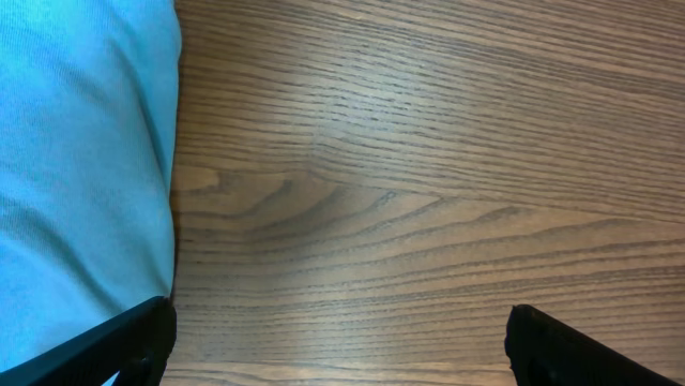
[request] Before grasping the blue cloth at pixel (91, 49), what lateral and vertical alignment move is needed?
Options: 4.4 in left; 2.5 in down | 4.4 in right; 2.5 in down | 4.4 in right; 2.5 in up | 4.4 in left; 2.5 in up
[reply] 4.4 in left; 2.5 in up
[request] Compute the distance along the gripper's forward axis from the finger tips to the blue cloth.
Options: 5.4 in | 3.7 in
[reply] 3.7 in
